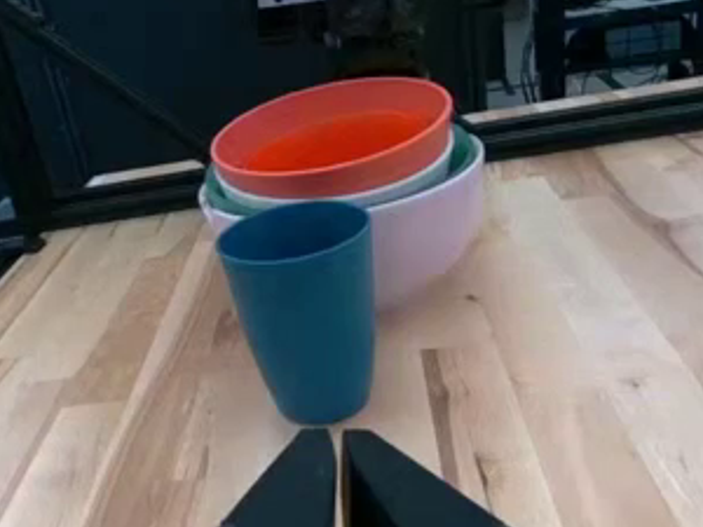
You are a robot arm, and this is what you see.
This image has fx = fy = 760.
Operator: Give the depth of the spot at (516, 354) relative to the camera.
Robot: 439 millimeters.
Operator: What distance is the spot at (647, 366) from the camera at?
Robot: 413 millimeters.
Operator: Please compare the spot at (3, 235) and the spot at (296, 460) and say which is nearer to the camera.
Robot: The spot at (296, 460).
